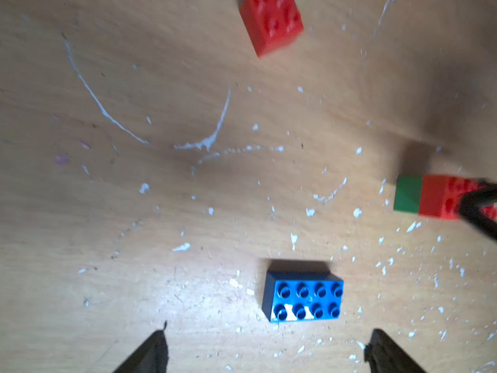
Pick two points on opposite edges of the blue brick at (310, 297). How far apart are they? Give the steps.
Actual span: about 6.8 cm
Opposite edges: (263, 297), (341, 298)
Apparent span = sqrt((341 - 263)^2 + (298 - 297)^2) = 78 px
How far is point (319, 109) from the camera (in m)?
0.201
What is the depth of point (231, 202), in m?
0.184
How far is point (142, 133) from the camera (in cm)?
15.8
